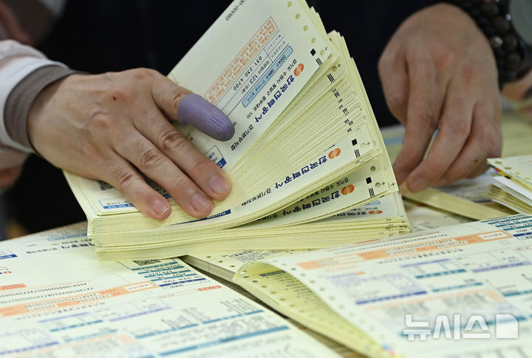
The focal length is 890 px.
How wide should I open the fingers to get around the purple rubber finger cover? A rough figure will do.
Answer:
Roughly 2 cm.
